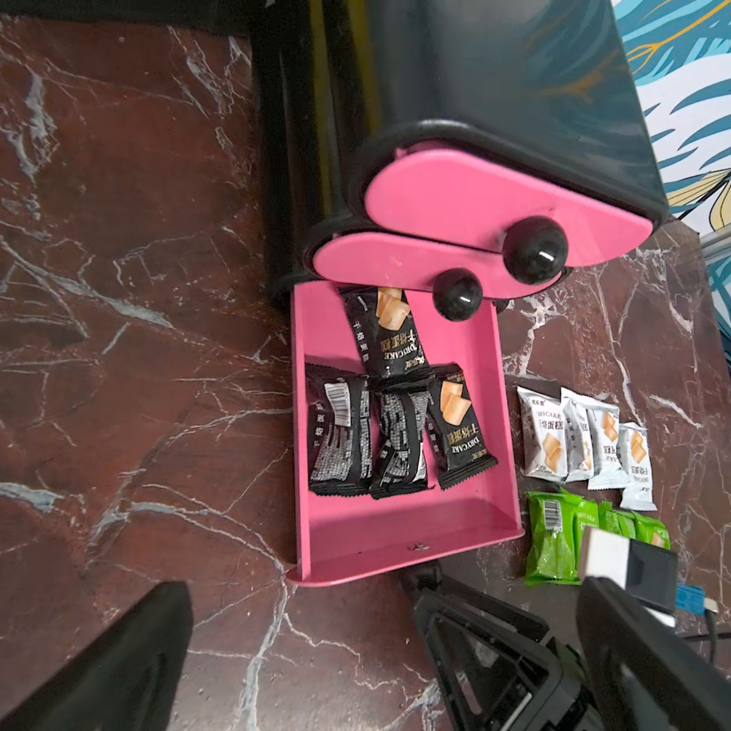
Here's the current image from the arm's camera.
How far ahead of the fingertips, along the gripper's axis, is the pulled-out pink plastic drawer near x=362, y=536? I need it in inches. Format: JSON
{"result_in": 5}
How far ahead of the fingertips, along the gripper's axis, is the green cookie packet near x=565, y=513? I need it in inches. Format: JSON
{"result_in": 8}
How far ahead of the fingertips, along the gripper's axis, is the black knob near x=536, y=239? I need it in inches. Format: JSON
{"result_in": 5}
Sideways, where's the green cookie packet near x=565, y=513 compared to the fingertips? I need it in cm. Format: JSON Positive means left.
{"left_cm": -16}
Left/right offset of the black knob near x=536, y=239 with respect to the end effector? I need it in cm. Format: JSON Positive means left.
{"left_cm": -7}
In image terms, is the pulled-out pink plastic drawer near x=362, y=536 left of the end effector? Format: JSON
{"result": true}
